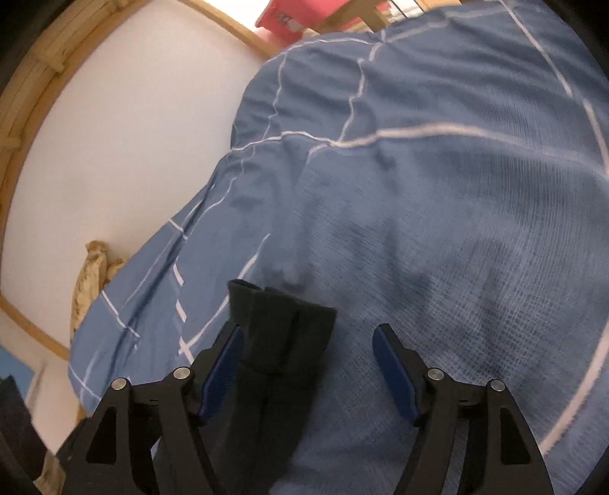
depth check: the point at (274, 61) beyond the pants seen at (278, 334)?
yes
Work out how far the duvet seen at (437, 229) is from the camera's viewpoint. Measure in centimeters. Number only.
11.5
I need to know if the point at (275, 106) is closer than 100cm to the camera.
yes
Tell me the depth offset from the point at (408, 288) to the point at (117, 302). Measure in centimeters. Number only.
42.5
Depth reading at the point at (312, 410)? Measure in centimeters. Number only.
11.9
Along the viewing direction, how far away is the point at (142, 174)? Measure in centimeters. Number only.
72.3
